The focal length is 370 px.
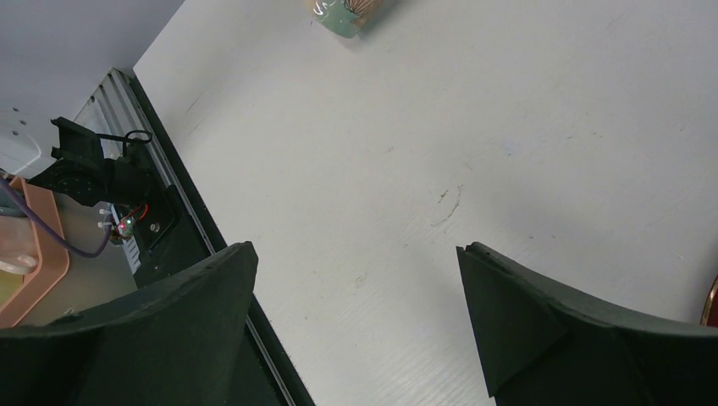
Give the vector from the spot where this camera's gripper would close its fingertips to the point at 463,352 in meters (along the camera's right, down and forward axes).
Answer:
(0.094, 0.110, 0.158)

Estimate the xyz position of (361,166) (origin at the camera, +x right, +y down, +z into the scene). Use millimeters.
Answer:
(7, -40, 397)

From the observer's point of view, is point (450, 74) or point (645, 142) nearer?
point (645, 142)

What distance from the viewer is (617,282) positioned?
0.271 meters

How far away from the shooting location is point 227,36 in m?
0.563

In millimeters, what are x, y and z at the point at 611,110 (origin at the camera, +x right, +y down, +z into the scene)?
(215, -77, 299)

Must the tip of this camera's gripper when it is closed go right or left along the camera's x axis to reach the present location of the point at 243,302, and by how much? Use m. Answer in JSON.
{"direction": "left", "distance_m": 0.040}

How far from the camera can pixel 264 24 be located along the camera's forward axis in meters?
0.528

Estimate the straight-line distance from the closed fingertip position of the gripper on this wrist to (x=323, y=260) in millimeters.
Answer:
249

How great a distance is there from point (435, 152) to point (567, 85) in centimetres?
12.9

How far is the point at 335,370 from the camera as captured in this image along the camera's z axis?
356 mm

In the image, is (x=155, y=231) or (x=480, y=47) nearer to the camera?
(x=480, y=47)

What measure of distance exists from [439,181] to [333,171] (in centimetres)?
12.3

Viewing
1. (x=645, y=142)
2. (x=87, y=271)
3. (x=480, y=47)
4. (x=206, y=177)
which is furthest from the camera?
(x=87, y=271)

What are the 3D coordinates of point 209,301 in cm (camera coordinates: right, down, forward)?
(-4.2, 2.8, 10.4)

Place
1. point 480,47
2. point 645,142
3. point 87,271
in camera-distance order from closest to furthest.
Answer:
1. point 645,142
2. point 480,47
3. point 87,271

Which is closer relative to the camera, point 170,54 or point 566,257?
point 566,257

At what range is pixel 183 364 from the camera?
89 millimetres

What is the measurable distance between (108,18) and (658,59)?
80.2cm

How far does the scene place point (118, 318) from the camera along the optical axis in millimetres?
72

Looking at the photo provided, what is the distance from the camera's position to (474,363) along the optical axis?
0.990 ft

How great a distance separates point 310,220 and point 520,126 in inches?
9.29

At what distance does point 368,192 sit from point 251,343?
0.722 ft

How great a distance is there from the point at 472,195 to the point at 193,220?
377 millimetres

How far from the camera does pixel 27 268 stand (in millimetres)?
602

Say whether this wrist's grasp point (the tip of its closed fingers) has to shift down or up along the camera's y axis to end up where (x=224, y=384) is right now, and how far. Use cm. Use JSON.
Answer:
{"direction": "down", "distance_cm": 4.1}

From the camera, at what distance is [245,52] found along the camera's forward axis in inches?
21.00
